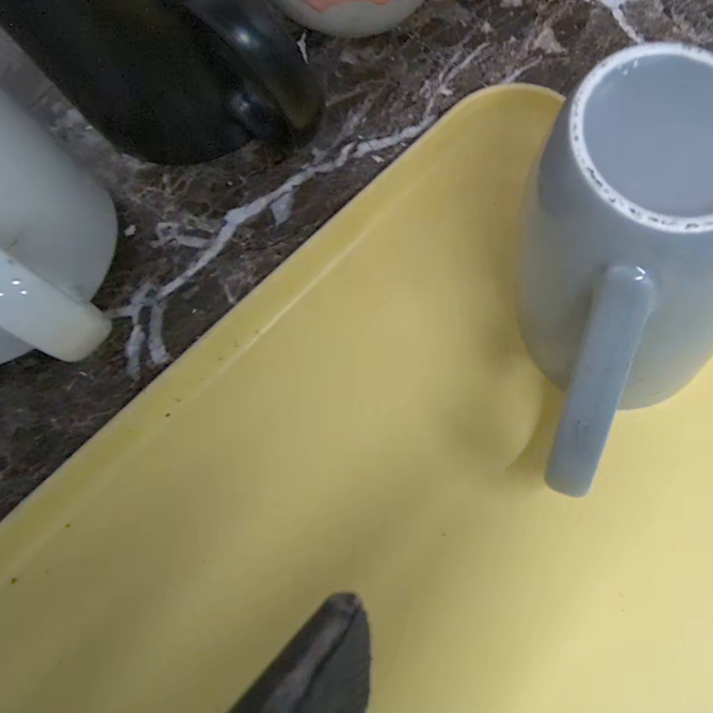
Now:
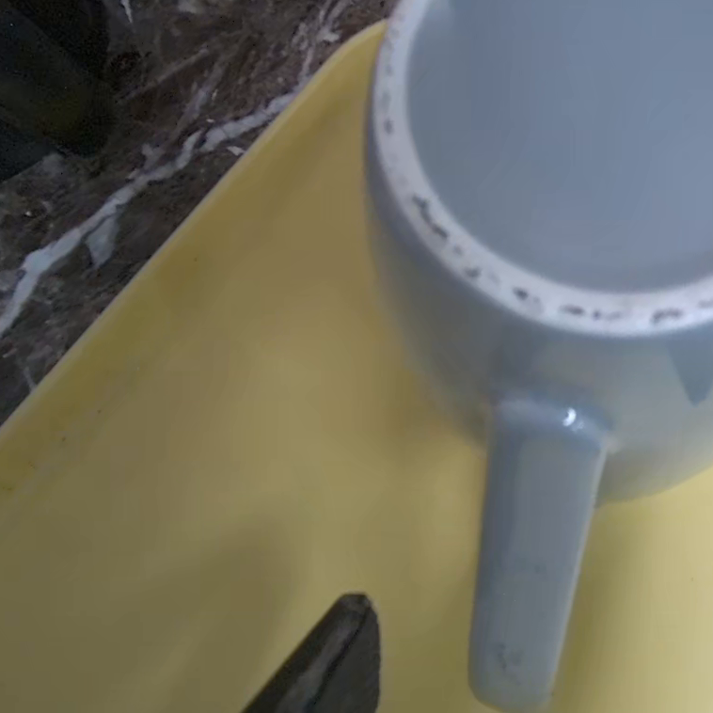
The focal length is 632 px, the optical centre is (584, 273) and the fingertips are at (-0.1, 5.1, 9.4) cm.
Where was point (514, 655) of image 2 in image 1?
[585, 428]
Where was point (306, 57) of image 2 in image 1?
[428, 103]
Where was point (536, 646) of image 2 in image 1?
[596, 429]
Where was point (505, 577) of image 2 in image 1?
[585, 372]
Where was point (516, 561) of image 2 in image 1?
[593, 363]
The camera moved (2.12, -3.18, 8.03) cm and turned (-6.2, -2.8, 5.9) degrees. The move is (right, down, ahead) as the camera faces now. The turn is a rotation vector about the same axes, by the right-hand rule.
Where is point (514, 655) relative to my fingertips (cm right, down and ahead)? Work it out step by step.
In image 1: (585, 428)
Lens distortion: small
Without the rotation = (585, 428) rotated by (6.2, 2.8, -5.9) degrees = (628, 355)
Shift in y = 355 - 655 = -300 px
Pixels from centre = 355 - 273 = 82 px
Depth = (focal length · move down - pixels from centre · move ahead) / shift = (632 · (-3.18) - 82 · 8.03) / (-300) = (-2009.76 - 658.46) / (-300) = -2668.22 / (-300) = 8.9 cm
Right of the camera ≈ -1.0 cm
Down from the camera ≈ 5.0 cm
Offset = (right, down, depth) - fingertips = (-1.0, 5.0, 8.9) - (-0.1, 5.1, 9.4) = (-0.9, -0.1, -0.5) cm
Is that point where the fingertips would close? yes
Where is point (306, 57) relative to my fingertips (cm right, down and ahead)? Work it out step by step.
In image 1: (428, 103)
Lens distortion: small
Without the rotation = (428, 103) rotated by (6.2, 2.8, -5.9) degrees = (435, 46)
Shift in x = 435 - 306 = 129 px
Pixels from centre = 435 - 584 = -149 px
Depth = (focal length · move right - pixels from centre · move ahead) / shift = (632 · 2.12 - (-149) · 8.03) / 129 = (1339.84 - (-1196.47)) / 129 = 2536.31 / 129 = 19.7 cm
Right of the camera ≈ -8.7 cm
Down from the camera ≈ -6.3 cm
Offset = (right, down, depth) - fingertips = (-8.7, -6.3, 19.7) - (-0.1, 5.1, 9.4) = (-8.6, -11.4, 10.3) cm
Is that point where the fingertips would close? no
